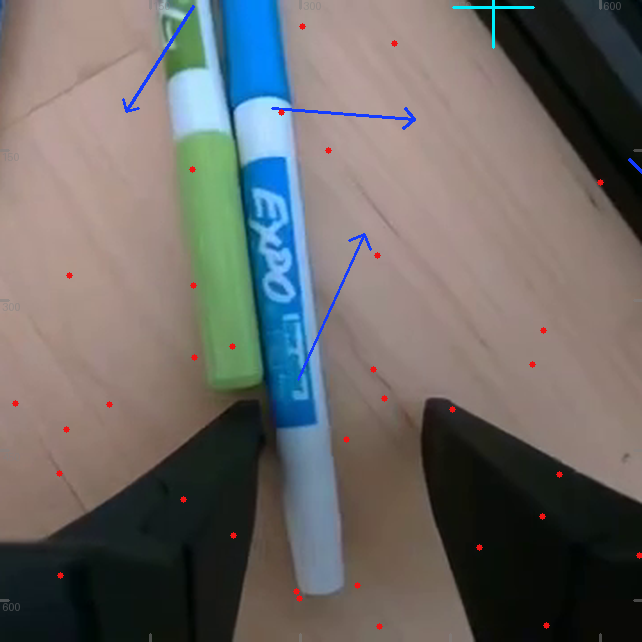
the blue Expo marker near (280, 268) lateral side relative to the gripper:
Left.
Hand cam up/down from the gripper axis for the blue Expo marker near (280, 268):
Up.
